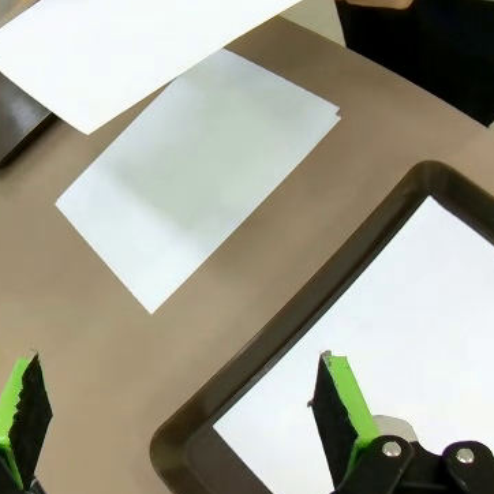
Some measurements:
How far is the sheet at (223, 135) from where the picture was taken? 56.3 cm
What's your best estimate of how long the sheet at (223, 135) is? 29.9 cm
